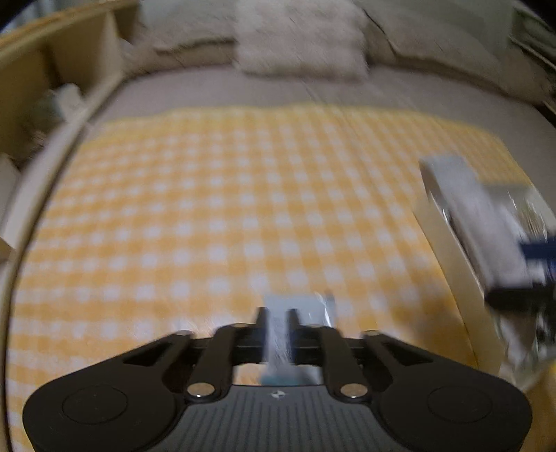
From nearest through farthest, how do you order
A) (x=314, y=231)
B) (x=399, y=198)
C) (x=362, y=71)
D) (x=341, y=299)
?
1. (x=341, y=299)
2. (x=314, y=231)
3. (x=399, y=198)
4. (x=362, y=71)

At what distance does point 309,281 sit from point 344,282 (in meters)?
0.04

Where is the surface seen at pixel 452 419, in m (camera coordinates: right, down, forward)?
(0.039, 0.037, 0.038)

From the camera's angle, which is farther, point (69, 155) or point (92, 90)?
point (92, 90)

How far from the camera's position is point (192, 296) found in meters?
0.23

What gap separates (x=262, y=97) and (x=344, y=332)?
1.623 ft

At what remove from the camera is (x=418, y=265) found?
26.9 centimetres

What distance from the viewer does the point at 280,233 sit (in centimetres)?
28.9

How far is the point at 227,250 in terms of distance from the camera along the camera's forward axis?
26.8 centimetres

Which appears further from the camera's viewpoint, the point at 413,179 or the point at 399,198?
the point at 413,179

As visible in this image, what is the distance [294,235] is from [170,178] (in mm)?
189

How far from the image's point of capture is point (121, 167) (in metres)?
0.34

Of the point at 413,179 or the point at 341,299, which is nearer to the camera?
the point at 341,299

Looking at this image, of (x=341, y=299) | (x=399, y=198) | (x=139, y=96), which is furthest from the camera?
(x=139, y=96)

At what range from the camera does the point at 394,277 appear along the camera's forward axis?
26.1cm

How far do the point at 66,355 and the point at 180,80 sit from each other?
0.68 meters

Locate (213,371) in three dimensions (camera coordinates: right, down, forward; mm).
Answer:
(-18, 33, 65)

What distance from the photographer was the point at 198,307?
0.23 meters

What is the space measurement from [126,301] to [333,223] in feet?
0.80

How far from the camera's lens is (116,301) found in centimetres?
22.1

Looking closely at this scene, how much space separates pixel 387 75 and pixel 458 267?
704mm

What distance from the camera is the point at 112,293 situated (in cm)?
22.5

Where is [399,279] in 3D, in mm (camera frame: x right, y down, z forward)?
(133, 30, 260)
